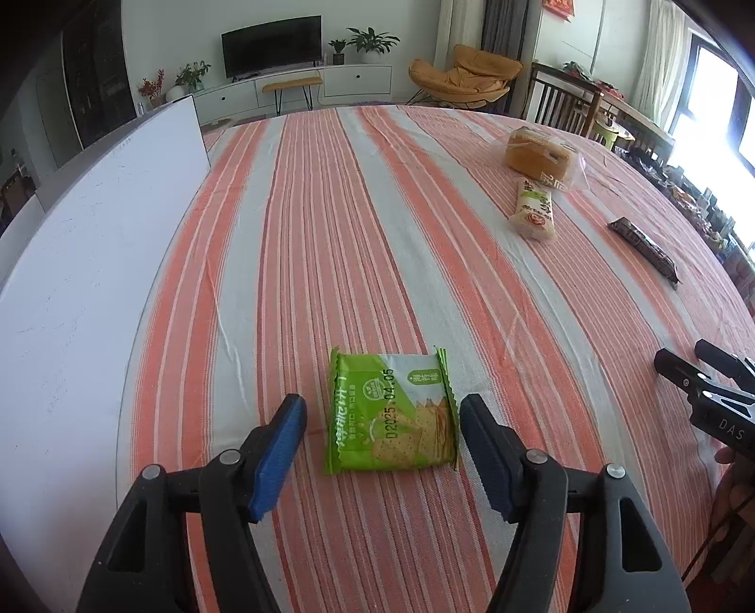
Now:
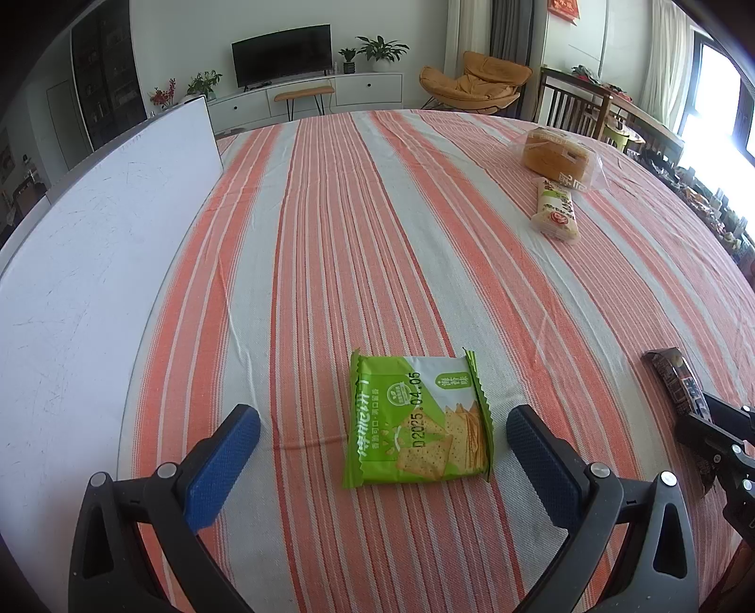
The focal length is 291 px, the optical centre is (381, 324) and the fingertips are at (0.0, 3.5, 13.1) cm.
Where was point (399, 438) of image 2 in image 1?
[373, 430]
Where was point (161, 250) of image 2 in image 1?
[152, 251]
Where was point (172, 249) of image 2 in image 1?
[161, 249]
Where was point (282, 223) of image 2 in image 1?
[267, 223]
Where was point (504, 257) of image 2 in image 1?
[479, 258]
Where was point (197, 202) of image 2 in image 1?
[185, 201]
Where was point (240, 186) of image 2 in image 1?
[227, 185]
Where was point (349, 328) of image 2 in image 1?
[329, 327]
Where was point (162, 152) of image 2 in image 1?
[151, 154]
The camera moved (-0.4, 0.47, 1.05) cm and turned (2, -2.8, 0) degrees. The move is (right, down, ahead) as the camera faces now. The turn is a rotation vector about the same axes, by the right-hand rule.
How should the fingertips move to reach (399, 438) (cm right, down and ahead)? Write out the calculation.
In image 1: (373, 430)
Lens distortion: small
Corrected for the turn = (373, 430) rotated by (-2, 2.8, 0) degrees = (387, 442)
Shift in x = 387 - 399 = -12 px
Pixels from centre = 387 - 381 = 6 px
Depth = (focal length · move right - pixels from centre · move ahead) / shift = (291 · (-0.4) - 6 · 1.05) / (-12) = (-116.4 - 6.3) / (-12) = -122.7 / (-12) = 10.2 cm
Right of the camera ≈ 0.6 cm
Down from the camera ≈ 4.2 cm
From the fingertips = (right, down, depth) - fingertips = (0.6, 4.2, 10.2) - (0.0, 3.5, 13.1) = (0.6, 0.7, -2.9) cm
Is that point where the fingertips would close? maybe
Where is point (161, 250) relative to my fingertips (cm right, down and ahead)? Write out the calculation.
In image 1: (152, 251)
Lens distortion: too large to triangulate
Estimated depth ≈ 15.7 cm
Right of the camera ≈ -15.5 cm
Down from the camera ≈ -5.2 cm
From the fingertips = (right, down, depth) - fingertips = (-15.5, -5.2, 15.7) - (0.0, 3.5, 13.1) = (-15.5, -8.7, 2.6) cm
Is that point where the fingertips would close? no
